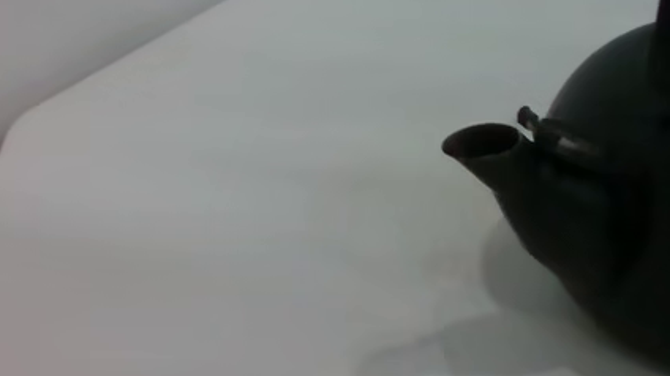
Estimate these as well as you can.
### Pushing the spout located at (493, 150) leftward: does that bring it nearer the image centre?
Yes.

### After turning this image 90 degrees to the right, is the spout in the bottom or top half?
Bottom.

